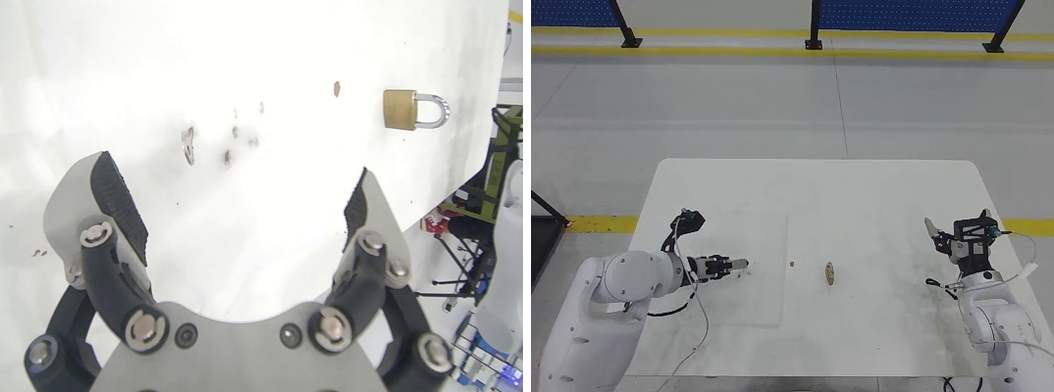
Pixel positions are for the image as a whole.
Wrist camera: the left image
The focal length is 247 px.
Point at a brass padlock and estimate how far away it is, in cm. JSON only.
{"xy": [411, 110], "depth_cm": 25.8}
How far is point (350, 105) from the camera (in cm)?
24.9
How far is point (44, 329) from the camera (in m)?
0.142
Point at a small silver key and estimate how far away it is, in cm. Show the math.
Location: (188, 144)
Opposite edges: (187, 129), (187, 163)
Size in pixels = 163 - 129 = 34 px
Real size ≈ 2.3 cm
Depth = focal length × real size / size in pixels = 247 × 2.3 / 34 = 16.7 cm
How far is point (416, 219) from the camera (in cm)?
41.0
